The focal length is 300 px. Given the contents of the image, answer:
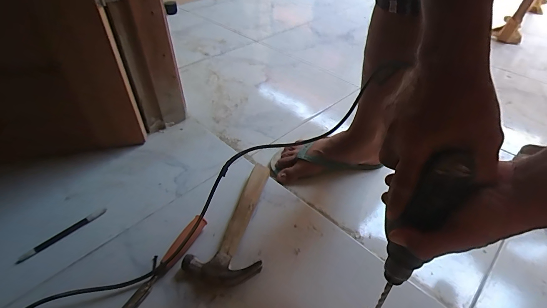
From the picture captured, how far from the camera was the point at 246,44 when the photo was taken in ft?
3.95

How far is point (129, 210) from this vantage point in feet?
1.92

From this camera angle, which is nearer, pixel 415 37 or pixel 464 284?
pixel 415 37

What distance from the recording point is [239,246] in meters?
0.52

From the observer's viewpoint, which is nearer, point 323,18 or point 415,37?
point 415,37

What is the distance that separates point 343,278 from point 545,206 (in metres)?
0.31

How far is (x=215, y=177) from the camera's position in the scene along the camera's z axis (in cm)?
65.7

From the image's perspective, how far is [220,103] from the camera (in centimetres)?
87.7

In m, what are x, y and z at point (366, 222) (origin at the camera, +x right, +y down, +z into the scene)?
(0.183, 0.135, 0.592)

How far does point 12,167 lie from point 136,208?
38.5 cm

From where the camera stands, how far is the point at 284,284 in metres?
0.49

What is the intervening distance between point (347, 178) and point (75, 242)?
54.4 cm

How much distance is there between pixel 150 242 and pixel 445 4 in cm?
56.0

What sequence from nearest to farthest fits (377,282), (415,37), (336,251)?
(415,37), (377,282), (336,251)

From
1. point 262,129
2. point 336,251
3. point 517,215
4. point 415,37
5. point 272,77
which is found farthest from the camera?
point 272,77

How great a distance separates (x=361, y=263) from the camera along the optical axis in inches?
20.20

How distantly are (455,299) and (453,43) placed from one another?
1.350 feet

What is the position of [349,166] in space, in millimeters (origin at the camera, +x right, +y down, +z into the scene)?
(173, 28, 680)

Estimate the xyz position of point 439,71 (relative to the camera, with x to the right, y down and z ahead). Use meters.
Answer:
(0.157, -0.078, 0.283)

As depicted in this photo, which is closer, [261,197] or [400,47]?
[400,47]

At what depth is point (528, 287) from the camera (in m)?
0.50

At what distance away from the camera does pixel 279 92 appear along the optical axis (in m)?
0.93

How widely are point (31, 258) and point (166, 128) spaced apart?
38.0 cm
